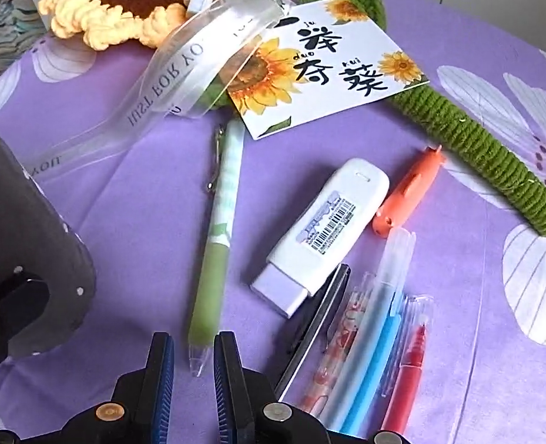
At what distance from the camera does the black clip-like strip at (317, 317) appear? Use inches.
5.3 inches or so.
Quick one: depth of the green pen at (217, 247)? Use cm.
15.0 centimeters or so.
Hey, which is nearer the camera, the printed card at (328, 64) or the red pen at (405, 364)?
The red pen, by the look of it.
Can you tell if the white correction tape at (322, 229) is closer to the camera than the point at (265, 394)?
No.
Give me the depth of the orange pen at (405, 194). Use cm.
About 16.1 centimeters.
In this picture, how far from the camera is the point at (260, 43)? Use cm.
I'd estimate 19.2 centimeters.
